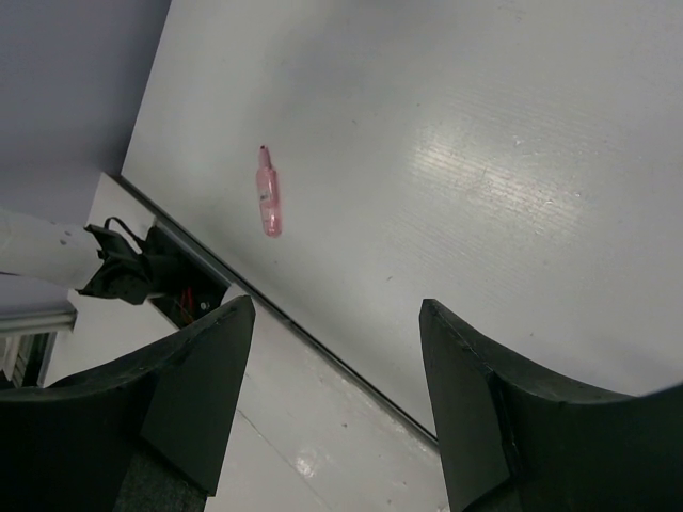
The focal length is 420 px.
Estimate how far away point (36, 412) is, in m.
0.048
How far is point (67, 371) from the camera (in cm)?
82.8
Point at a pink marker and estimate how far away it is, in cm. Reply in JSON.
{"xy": [267, 176], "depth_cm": 52.6}
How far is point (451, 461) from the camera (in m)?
0.100
